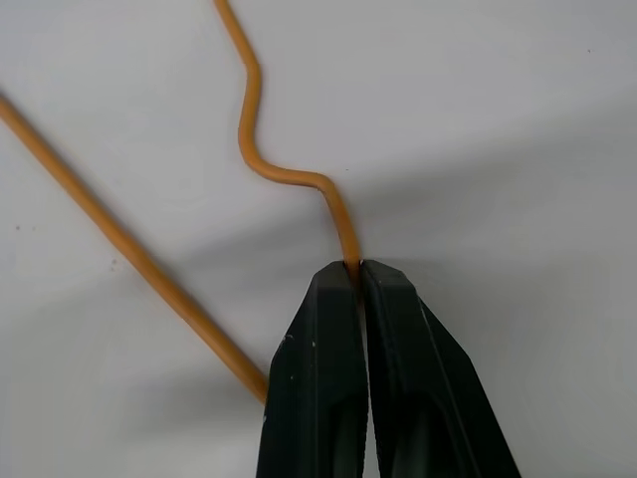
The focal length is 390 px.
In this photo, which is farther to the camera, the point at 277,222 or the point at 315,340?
the point at 277,222

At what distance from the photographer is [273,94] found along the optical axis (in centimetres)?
10.7

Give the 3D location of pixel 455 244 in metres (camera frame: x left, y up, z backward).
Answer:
(-0.036, -0.001, -0.101)

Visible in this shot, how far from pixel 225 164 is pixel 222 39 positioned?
38 mm

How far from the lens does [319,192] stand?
0.103 m

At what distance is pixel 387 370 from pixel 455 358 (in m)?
0.012

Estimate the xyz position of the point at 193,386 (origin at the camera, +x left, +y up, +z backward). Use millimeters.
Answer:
(31, -37, -98)

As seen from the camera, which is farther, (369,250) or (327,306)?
(369,250)

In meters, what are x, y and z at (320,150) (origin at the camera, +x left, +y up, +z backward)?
(-0.001, 0.023, -0.104)

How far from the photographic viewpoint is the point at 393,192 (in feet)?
0.335

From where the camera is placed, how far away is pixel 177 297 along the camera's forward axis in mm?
100

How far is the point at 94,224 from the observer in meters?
0.105

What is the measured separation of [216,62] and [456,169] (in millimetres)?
73

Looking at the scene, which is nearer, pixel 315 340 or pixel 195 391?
pixel 315 340

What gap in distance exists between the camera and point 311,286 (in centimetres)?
8.1

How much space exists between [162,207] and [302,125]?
0.043m

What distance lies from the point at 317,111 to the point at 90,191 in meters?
0.066

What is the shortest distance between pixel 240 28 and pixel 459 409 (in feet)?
0.360

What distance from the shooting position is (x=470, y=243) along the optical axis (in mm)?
101

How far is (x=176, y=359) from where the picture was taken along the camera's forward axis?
0.325 feet

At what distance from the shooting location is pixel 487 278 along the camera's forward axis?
0.099m
